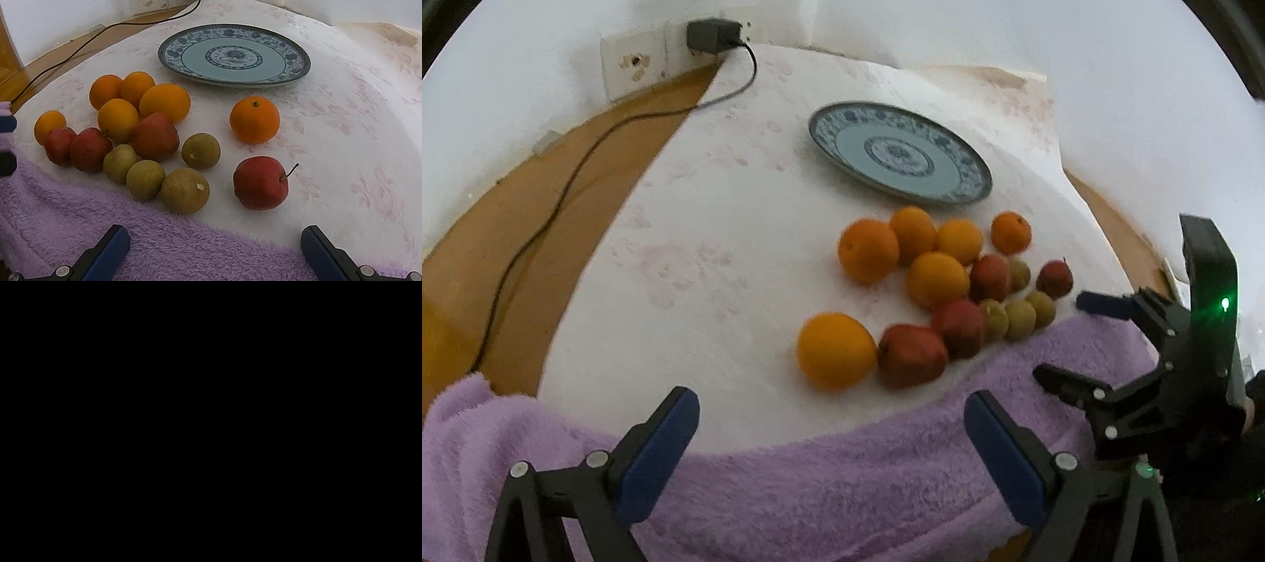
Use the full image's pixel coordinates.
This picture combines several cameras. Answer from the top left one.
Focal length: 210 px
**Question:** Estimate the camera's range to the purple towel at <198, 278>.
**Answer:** 9.5 cm

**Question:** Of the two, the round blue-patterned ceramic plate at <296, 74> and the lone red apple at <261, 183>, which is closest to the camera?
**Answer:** the lone red apple

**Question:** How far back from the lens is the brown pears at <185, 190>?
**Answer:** 10.6 cm

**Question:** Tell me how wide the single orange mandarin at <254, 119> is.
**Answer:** 3.5 cm

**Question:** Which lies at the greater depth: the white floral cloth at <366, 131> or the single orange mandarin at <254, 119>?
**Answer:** the white floral cloth

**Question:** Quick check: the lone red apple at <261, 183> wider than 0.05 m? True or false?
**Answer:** false

